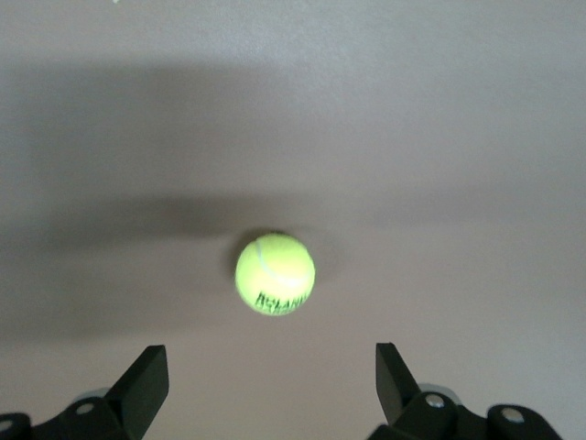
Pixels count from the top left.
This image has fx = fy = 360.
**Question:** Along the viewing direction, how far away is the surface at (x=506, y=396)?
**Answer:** 47.1 centimetres

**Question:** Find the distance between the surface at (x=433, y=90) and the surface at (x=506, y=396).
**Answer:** 42.1 centimetres

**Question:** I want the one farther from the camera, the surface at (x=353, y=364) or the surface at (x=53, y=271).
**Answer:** the surface at (x=353, y=364)

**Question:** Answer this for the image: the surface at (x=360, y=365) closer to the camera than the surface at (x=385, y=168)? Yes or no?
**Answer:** no

